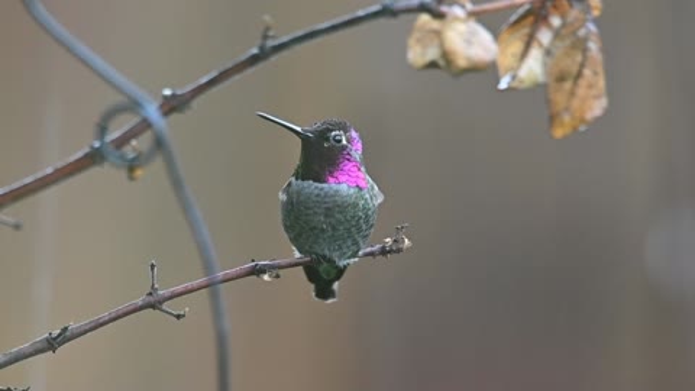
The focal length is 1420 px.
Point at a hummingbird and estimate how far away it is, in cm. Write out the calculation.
Location: (327, 202)
Endpoints: (326, 119), (330, 300)
Size in pixels = √((330 − 326)² + (300 − 119)²) = 181 px
Physical size ≈ 6.4 cm
Distance from the camera = focal length × physical size ÷ size in pixels = 1420 × 6.4 ÷ 181 = 50.2 cm
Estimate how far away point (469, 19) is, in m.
0.317
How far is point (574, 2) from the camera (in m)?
0.326
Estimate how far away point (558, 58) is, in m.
0.326
